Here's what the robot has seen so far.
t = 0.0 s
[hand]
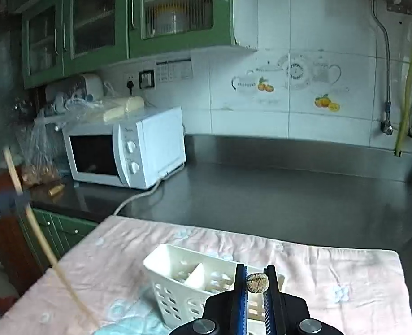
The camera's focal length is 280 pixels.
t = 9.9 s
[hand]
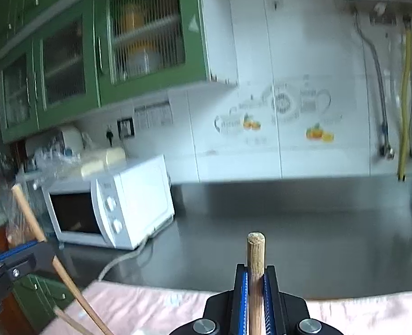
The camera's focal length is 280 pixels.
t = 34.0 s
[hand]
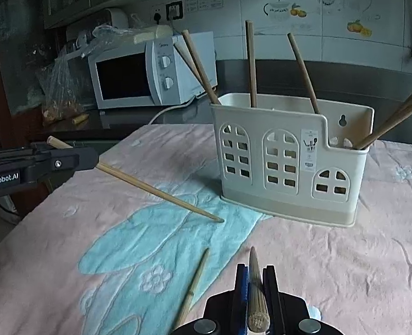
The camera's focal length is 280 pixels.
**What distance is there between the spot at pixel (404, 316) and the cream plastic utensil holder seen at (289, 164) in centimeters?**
21.2

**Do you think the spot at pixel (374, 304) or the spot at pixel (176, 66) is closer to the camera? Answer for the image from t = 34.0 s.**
spot at pixel (374, 304)

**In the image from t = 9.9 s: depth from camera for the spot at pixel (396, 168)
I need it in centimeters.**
82.1

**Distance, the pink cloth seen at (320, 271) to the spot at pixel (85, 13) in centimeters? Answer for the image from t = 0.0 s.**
117.6

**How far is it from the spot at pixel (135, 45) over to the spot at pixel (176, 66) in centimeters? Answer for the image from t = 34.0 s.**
19.1

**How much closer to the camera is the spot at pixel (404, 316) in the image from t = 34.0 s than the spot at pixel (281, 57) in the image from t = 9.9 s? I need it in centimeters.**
70.7

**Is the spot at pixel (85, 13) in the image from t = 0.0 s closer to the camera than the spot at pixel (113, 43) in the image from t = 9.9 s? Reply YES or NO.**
NO

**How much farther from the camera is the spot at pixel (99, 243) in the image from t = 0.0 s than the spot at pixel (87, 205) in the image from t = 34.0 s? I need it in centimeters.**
22.6

